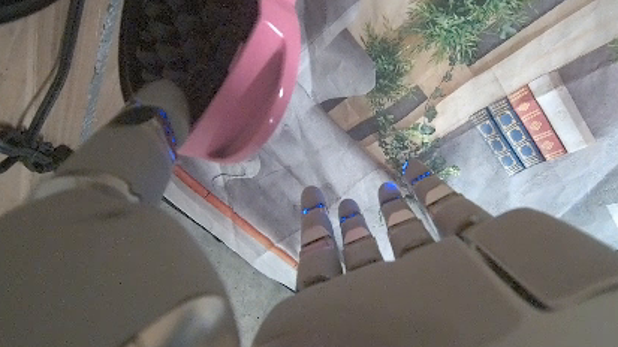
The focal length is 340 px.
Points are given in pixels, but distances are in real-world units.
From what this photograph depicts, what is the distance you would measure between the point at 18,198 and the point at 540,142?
28.08 inches

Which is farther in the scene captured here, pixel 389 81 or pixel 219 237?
pixel 219 237

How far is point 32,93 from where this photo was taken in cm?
30.6

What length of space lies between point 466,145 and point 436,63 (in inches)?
6.02

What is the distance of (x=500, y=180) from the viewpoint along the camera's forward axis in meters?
0.581

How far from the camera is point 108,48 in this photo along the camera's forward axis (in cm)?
36.3

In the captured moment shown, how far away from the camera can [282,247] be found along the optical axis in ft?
3.181

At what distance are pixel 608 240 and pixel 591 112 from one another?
11.06 inches

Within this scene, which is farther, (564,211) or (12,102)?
(564,211)

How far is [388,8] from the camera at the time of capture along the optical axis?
0.466 m

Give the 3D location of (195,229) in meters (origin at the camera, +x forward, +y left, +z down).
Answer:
(1.043, 0.325, 0.153)

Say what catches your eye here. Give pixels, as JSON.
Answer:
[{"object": "pink lid", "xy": [252, 45]}]

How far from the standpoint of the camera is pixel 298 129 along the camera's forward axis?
69.5 centimetres

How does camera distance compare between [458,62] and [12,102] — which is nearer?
[12,102]

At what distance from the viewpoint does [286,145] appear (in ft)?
2.388

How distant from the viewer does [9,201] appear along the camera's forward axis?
16.18 inches

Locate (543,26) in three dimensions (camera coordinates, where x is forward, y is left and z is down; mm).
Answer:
(414, -317, -183)
